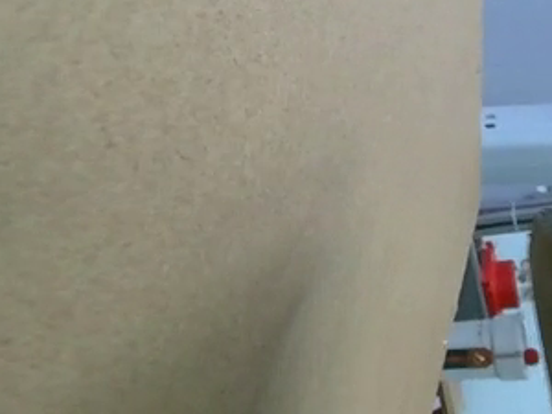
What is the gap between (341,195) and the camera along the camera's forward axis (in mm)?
160

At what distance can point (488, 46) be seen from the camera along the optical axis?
32.29 inches

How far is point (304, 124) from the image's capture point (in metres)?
0.134

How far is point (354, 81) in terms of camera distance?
157mm

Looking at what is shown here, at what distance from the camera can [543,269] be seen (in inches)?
5.22

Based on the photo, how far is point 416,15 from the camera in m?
0.203

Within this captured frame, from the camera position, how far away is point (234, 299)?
11.6cm

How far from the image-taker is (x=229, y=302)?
0.115m

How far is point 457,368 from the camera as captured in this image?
38.03 inches
